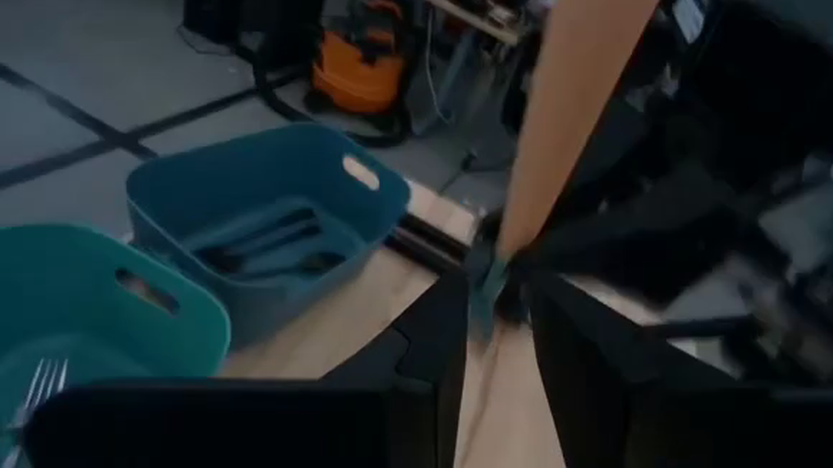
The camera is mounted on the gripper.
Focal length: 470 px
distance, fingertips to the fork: 0.44 meters
